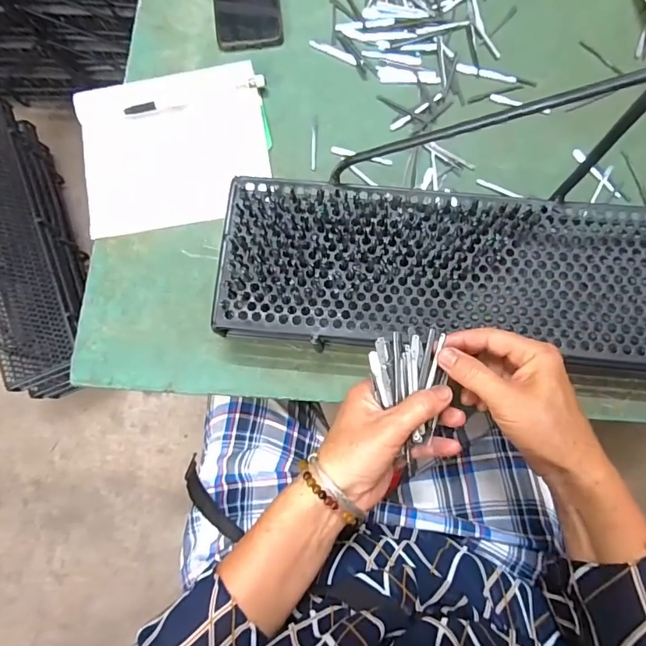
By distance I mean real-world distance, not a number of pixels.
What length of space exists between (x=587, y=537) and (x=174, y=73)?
23.57 inches

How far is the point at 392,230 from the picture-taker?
0.391 metres

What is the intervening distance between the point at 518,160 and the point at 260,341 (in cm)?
34.7

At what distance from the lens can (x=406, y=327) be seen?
37.9cm

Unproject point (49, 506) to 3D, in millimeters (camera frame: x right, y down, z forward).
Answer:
(-619, 418, 1081)

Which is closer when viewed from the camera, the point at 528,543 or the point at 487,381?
the point at 487,381

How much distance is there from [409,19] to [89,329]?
497 millimetres

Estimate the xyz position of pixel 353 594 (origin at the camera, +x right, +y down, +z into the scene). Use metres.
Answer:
(0.025, 0.209, 0.348)

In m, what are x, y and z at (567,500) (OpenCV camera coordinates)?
(0.168, 0.121, 0.295)

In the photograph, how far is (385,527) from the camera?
422 mm

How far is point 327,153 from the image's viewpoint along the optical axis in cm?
49.2

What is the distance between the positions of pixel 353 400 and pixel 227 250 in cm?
17.6

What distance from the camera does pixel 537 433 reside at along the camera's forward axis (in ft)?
0.930

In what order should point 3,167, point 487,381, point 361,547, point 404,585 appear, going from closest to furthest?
point 487,381 < point 404,585 < point 361,547 < point 3,167

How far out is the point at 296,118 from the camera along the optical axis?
1.648 ft

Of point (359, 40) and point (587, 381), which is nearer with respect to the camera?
point (587, 381)

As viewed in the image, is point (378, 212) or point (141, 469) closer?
point (378, 212)

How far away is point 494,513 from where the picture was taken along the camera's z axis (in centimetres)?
43.3

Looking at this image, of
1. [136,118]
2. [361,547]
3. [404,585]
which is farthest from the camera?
[136,118]

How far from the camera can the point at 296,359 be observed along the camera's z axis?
45.1 centimetres

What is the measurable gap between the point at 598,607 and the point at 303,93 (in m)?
0.549

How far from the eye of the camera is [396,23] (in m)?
0.510

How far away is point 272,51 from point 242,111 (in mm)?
87
